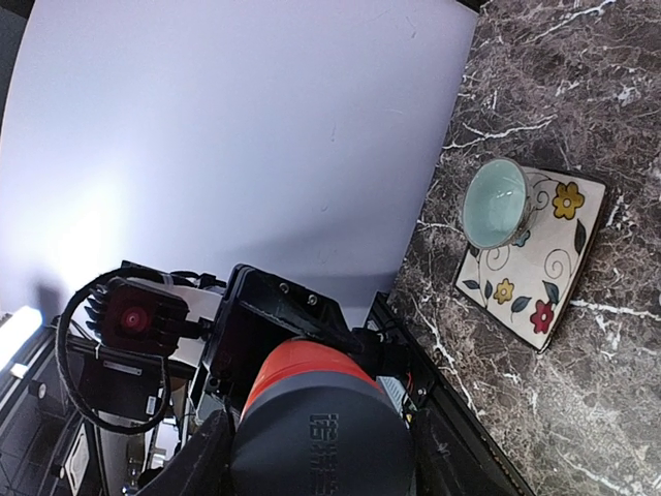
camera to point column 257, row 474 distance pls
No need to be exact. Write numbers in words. Eight centimetres
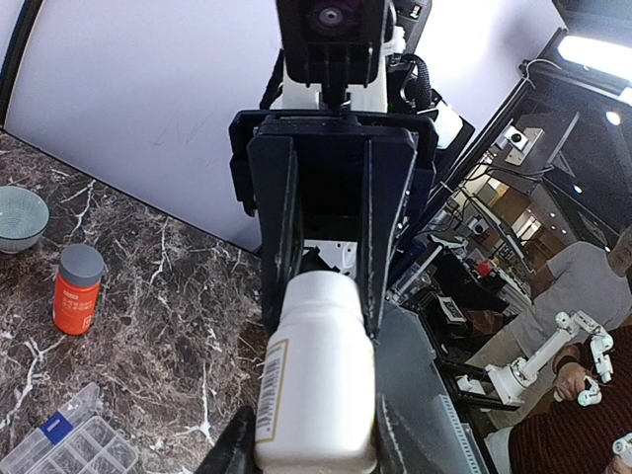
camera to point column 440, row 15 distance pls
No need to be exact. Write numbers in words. Fifty-six centimetres
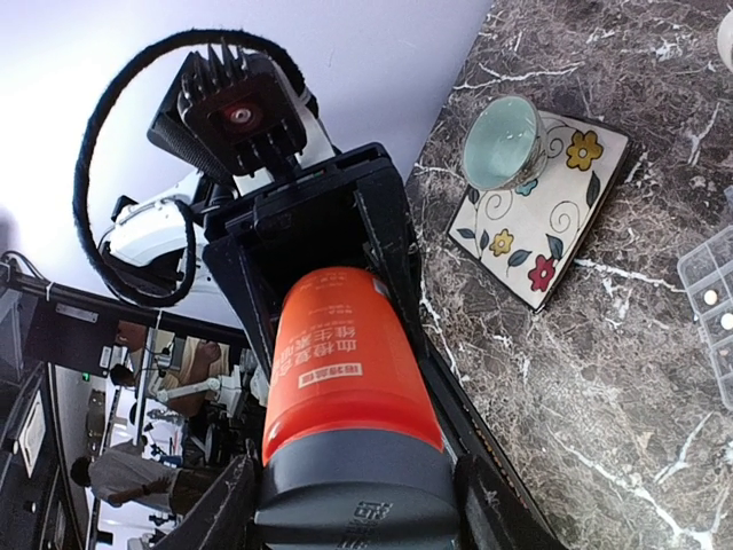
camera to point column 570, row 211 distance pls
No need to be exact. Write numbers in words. Thirty-six centimetres
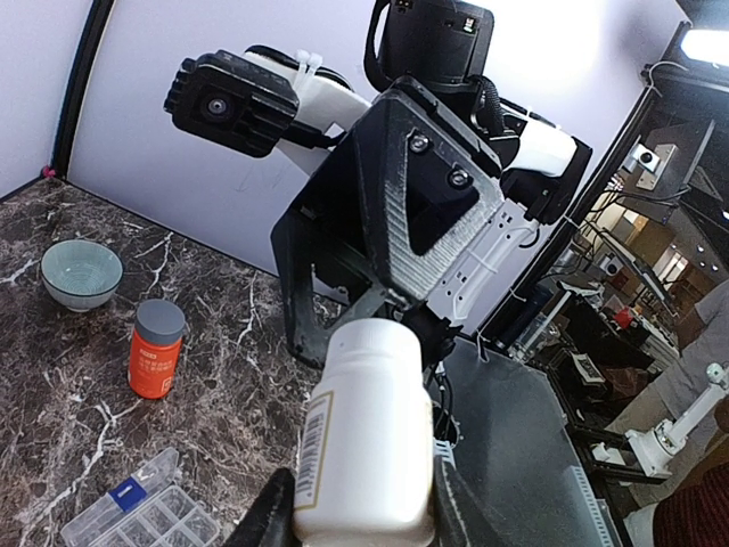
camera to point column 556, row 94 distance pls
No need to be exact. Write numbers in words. Sixty-one centimetres
